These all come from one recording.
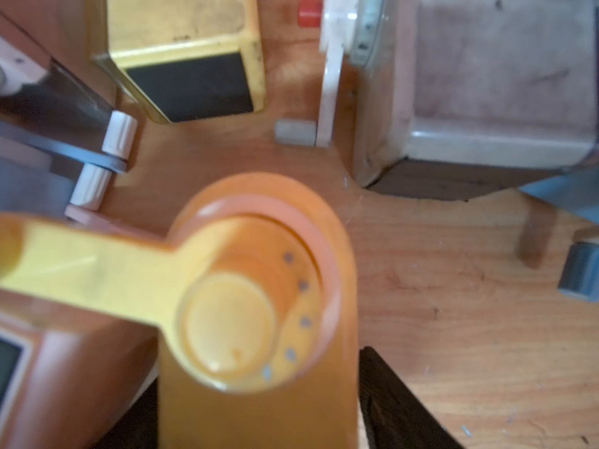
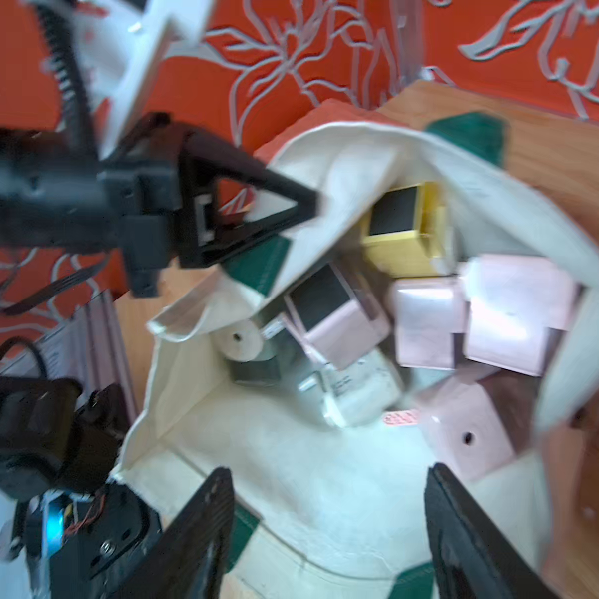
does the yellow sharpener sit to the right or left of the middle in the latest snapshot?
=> right
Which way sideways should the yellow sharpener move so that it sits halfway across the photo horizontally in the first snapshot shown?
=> right
